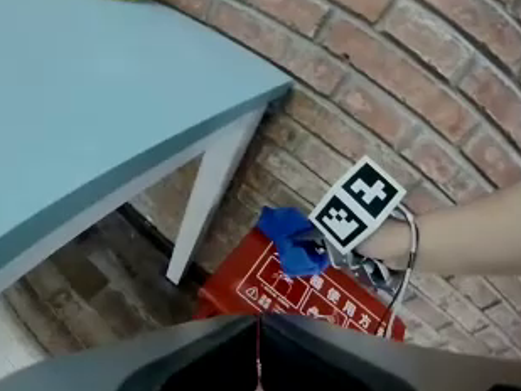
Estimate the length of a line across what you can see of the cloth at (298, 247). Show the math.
Physical size ≈ 13.2 cm
Opposite edges: (274, 207), (316, 275)
Size in pixels = √((316 − 274)² + (275 − 207)²) = 80 px
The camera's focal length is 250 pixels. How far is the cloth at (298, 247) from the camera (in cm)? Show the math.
Depth = focal length × physical size / size in pixels = 250 × 13.2 / 80 = 41.2 cm
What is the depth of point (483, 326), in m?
0.412
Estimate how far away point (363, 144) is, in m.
0.370
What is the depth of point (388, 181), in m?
0.271
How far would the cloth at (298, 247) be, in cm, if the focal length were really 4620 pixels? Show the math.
Depth = focal length × physical size / size in pixels = 4620 × 13.2 / 80 = 762.3 cm
